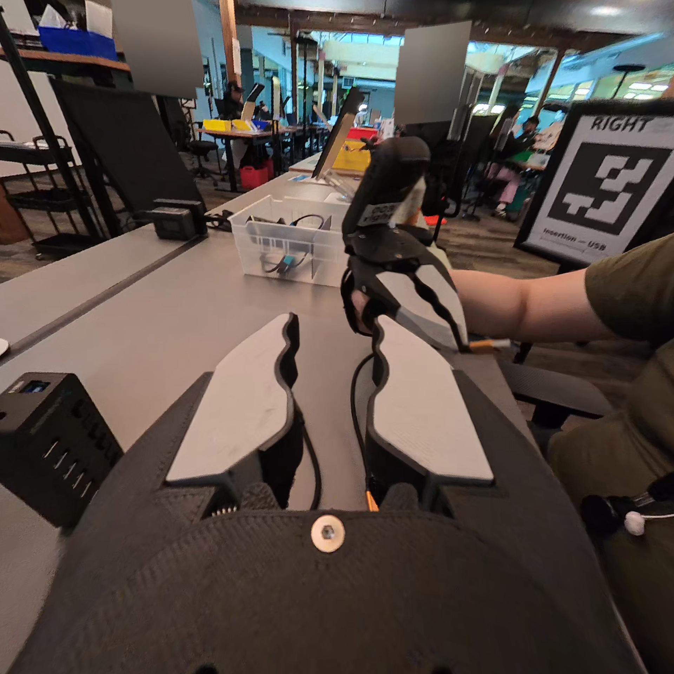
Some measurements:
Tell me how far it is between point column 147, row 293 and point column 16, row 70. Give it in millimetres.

approx 1729 mm

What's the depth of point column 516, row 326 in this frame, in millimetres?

It's roughly 421 mm from the lens.

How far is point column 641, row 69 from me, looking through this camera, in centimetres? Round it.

About 427 cm.

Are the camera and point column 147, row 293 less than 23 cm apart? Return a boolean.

False

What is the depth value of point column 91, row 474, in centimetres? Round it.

Looks like 19 cm.

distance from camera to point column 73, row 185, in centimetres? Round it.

Point column 73, row 185 sits about 153 cm away.

